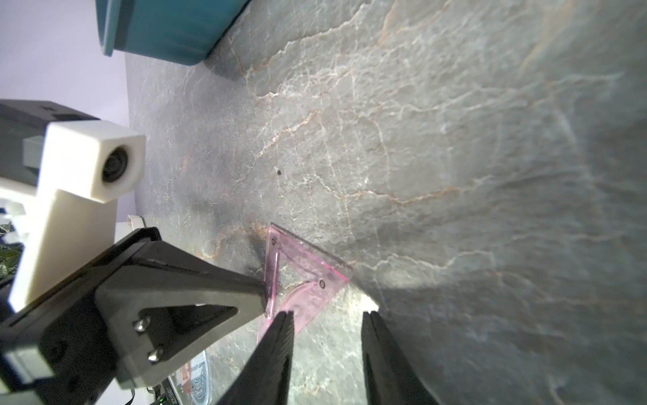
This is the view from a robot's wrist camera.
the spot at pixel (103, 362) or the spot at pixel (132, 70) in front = The spot at pixel (103, 362).
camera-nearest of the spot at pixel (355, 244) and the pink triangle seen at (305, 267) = The spot at pixel (355, 244).
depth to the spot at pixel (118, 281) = 4.4 in.
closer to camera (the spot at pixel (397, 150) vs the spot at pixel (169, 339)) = The spot at pixel (397, 150).
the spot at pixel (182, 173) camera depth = 10.8 in.
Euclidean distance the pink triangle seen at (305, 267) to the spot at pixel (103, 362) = 4.1 in.
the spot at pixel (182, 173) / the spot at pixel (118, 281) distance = 7.4 in.
